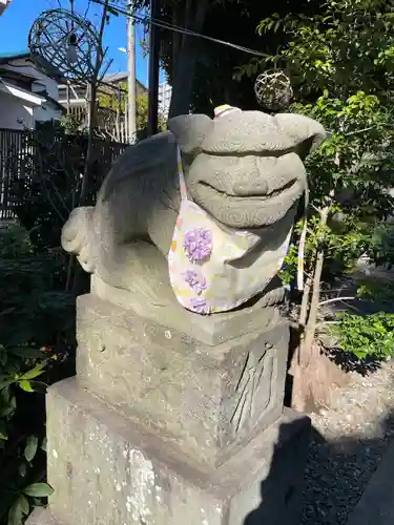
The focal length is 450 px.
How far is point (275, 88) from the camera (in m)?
3.027
